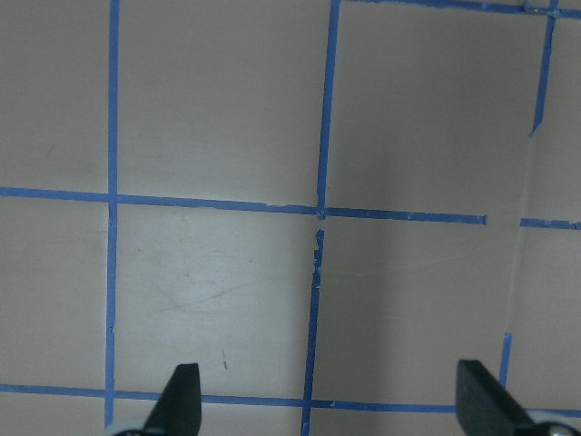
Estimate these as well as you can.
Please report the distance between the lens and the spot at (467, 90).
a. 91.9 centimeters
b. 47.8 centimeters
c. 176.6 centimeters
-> b
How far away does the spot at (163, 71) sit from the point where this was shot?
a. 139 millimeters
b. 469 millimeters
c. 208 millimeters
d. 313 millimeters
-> b
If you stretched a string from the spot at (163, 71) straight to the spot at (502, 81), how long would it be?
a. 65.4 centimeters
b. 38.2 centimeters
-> b
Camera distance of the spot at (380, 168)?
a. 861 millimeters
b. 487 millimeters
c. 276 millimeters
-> b
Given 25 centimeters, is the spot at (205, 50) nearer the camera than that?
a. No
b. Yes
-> a
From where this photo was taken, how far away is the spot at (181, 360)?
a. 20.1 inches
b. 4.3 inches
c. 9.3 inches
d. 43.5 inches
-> a
